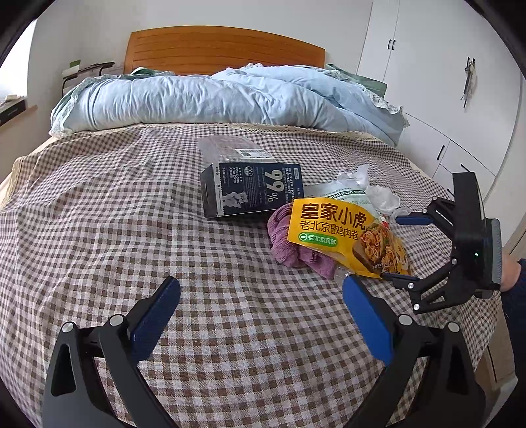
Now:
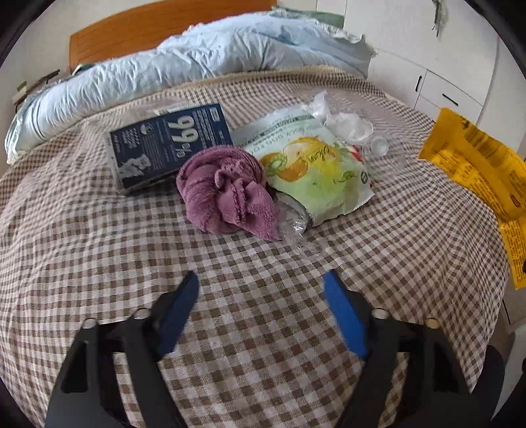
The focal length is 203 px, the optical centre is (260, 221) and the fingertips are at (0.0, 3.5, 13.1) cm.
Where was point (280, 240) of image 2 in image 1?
[332, 278]
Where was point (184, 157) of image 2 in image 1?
[273, 203]
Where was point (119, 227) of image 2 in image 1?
[206, 244]
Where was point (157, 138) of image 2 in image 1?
[255, 181]
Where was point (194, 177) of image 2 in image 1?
[285, 223]
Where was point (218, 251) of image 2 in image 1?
[289, 279]
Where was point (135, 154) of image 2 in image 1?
[238, 189]
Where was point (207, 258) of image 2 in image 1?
[281, 283]
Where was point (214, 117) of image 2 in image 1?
[296, 176]
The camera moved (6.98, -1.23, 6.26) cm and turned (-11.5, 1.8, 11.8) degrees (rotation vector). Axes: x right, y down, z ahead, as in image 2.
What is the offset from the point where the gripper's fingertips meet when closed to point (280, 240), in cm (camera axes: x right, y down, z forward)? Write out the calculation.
Same point in image 1: (332, 278)
Lens distortion: too large to triangulate
Estimated depth ≈ 17.6 cm
Right of the camera = (x − centre x) × depth ÷ focal length = (280 − 260) × 17.6 ÷ 203 = 1.7 cm
Down from the camera = (y − centre y) × depth ÷ focal length = (240 − 221) × 17.6 ÷ 203 = 1.6 cm
From the fingertips = (right, down, depth) − fingertips = (1.7, 1.6, 17.6) − (0.0, 3.5, 13.1) = (1.7, -1.9, 4.5) cm
Between the fingers? no
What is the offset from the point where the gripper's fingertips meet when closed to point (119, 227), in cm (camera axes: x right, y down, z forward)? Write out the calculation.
Same point in image 1: (206, 244)
Lens distortion: too large to triangulate
Estimated depth ≈ 15.9 cm
Right of the camera ≈ -13.4 cm
Down from the camera ≈ 0.6 cm
From the fingertips = (right, down, depth) − fingertips = (-13.4, 0.6, 15.9) − (0.0, 3.5, 13.1) = (-13.4, -2.9, 2.8) cm
Between the fingers? no
